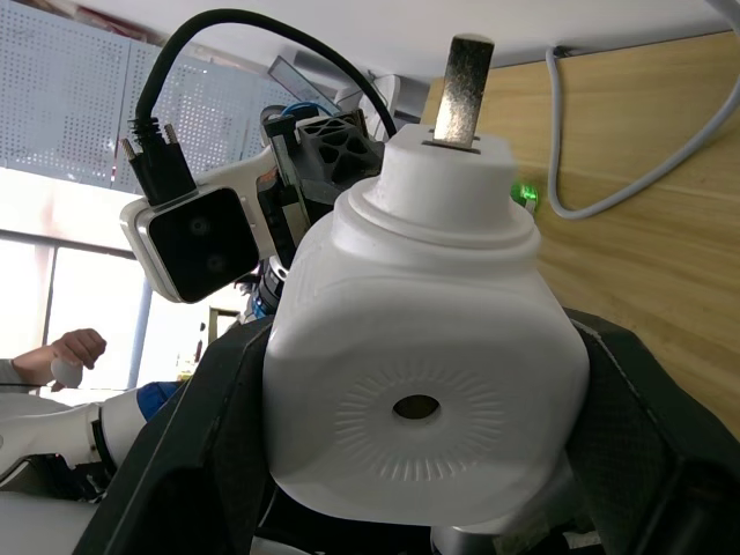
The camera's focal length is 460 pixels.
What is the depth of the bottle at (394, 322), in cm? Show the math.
True size ≈ 5.0 cm
Endpoints: (278, 311), (580, 341)
Size in pixels = √((580 − 278)² + (341 − 311)²) = 303 px
Depth = focal length × true size / size in pixels = 460 × 5.0 / 303 = 7.6 cm
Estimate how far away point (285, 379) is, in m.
0.07
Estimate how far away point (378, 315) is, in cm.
6.8
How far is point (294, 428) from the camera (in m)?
0.08
